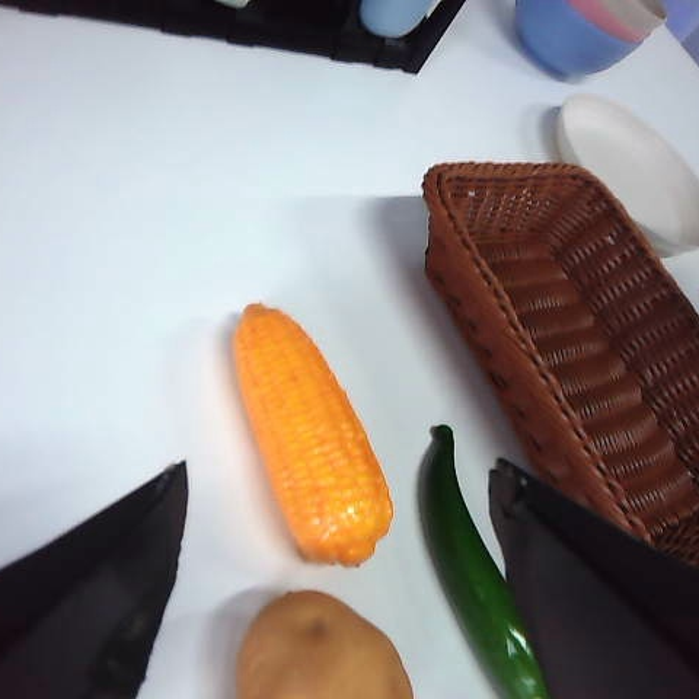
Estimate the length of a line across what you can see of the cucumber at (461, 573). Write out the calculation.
True size ≈ 2.9 cm
Edge pixels: (440, 581), (494, 561)
Apparent size = √((494 - 440)² + (581 - 561)²) = 58 px
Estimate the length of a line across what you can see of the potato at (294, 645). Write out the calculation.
True size ≈ 5.6 cm
Edge pixels: (241, 645), (392, 645)
Apparent size = 392 - 241 = 151 px
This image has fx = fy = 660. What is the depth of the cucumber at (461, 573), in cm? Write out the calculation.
Depth = focal length × true size / apparent size = 660 × 2.9 / 58 = 33.0 cm
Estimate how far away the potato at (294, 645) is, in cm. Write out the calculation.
Depth = focal length × true size / apparent size = 660 × 5.6 / 151 = 24.5 cm
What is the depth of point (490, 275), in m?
0.351
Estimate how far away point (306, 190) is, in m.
0.451
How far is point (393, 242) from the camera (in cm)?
46.3
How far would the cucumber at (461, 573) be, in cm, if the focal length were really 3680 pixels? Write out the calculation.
Depth = focal length × true size / apparent size = 3680 × 2.9 / 58 = 184.0 cm
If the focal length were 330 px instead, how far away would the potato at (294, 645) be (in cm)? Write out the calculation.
Depth = focal length × true size / apparent size = 330 × 5.6 / 151 = 12.2 cm
